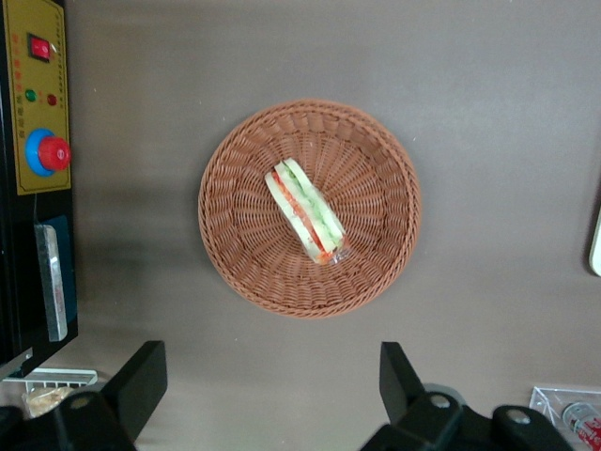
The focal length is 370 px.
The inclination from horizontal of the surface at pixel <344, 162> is 3 deg.
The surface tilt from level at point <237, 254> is 53 deg.
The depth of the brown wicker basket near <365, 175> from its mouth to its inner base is 4.4 cm.
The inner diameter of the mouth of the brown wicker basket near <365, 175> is 27.7 cm.
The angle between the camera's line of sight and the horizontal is 77 deg.
